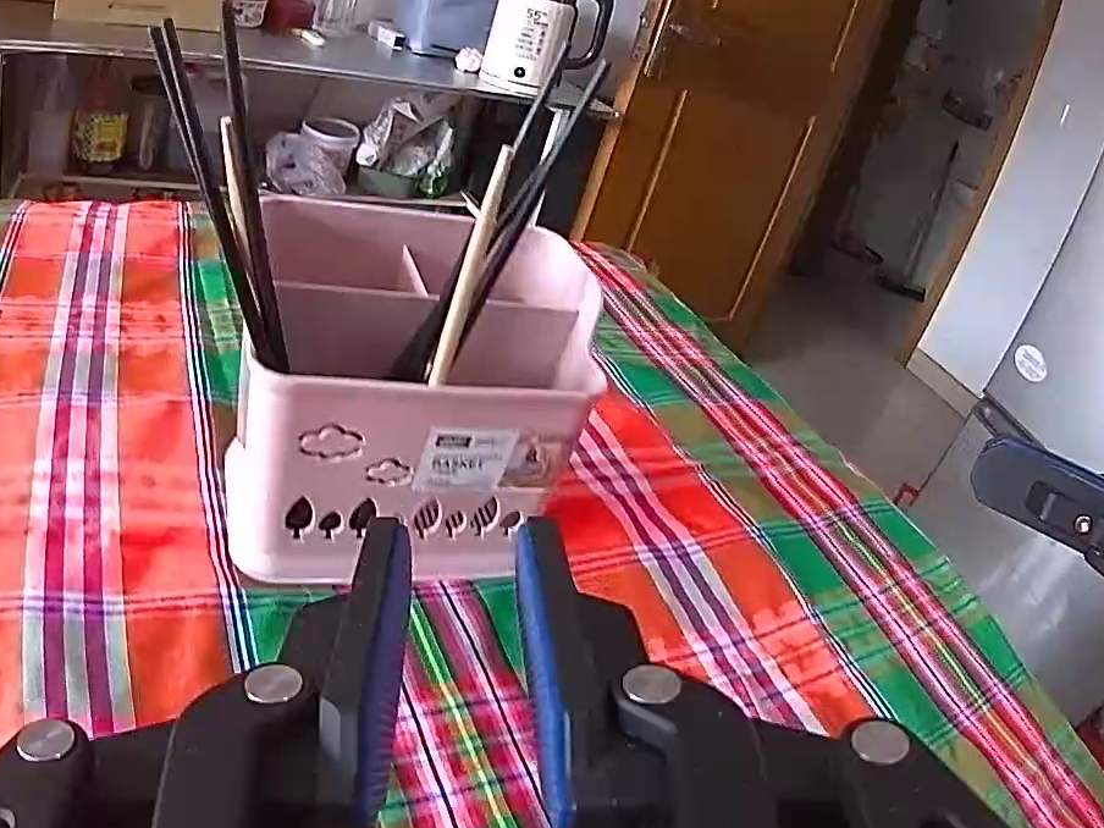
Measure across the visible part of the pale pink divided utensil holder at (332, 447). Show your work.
Physical size ≈ 14.1 cm
Opposite edges: (241, 383), (584, 424)
Apparent size = √((584 - 241)² + (424 - 383)²) = 345 px
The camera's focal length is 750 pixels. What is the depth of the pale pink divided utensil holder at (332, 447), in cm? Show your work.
Depth = focal length × physical size / apparent size = 750 × 14.1 / 345 = 30.7 cm
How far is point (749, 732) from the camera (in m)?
0.069
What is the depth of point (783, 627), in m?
0.361
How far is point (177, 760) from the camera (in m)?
0.065
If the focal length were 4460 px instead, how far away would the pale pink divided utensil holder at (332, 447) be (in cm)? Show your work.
Depth = focal length × physical size / apparent size = 4460 × 14.1 / 345 = 182.3 cm
